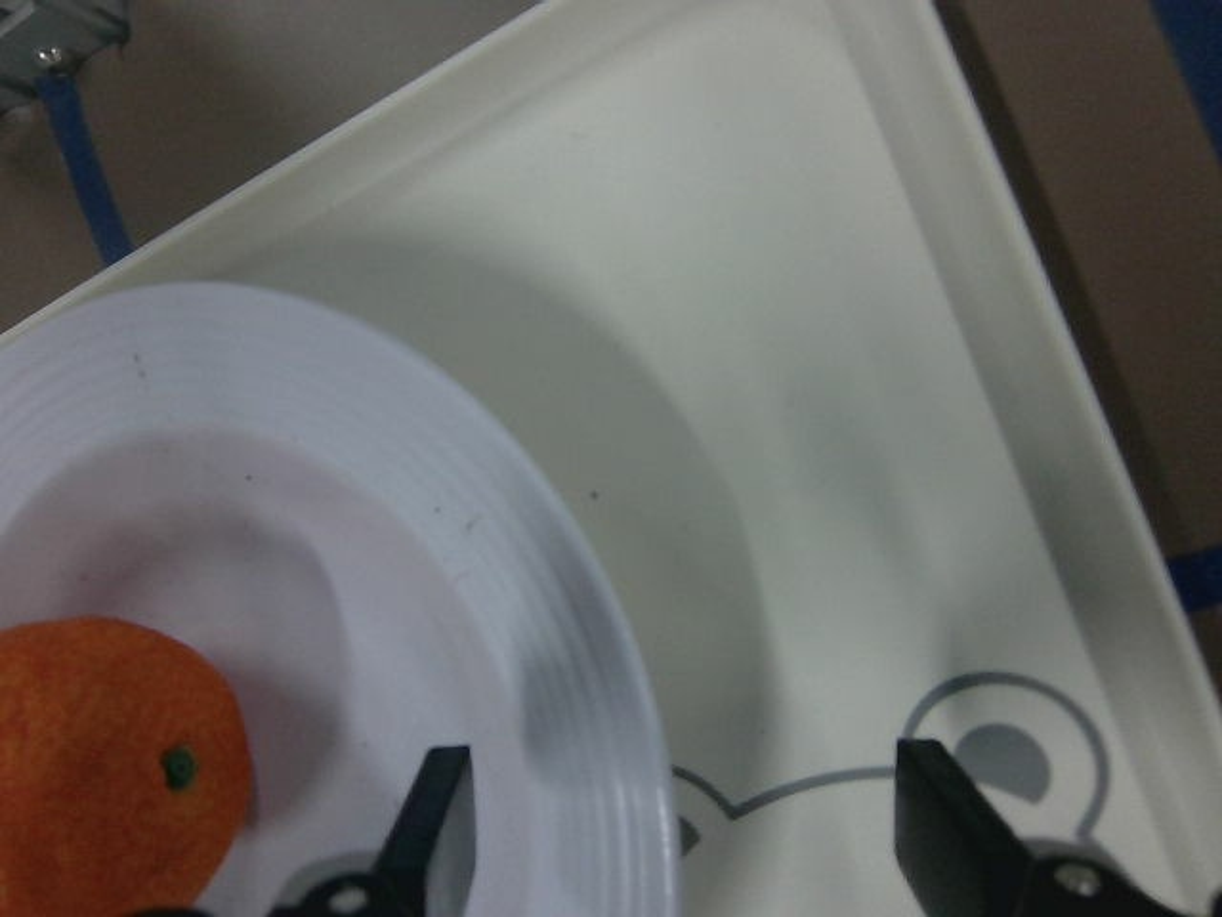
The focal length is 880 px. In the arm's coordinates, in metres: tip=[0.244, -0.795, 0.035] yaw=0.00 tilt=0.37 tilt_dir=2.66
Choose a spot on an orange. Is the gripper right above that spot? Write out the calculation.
Orange: pixel (125, 759)
Spot straight below the gripper: (711, 752)
Offset right in the picture ~ -0.109 m
Offset up in the picture ~ 0.003 m
Picture right, in the arm's axes = (cos(yaw), sin(yaw)) = (cos(0.00), sin(0.00)) = (1.000, 0.000)
Picture up, in the arm's axes = (-sin(yaw), cos(yaw)) = (0.000, 1.000)
Move = offset right * picture right + offset up * picture up = -0.109 * (1.000, 0.000) + 0.003 * (0.000, 1.000) = (-0.109, 0.003) m
Goal = tip + move = (0.244, -0.795) + (-0.109, 0.003) = (0.135, -0.792) m
Length of the move = sqrt((-0.109)**2 + 0.003**2) = 0.109 m
Lined up (within 0.02 m)? 0.109 >= 0.02, so no
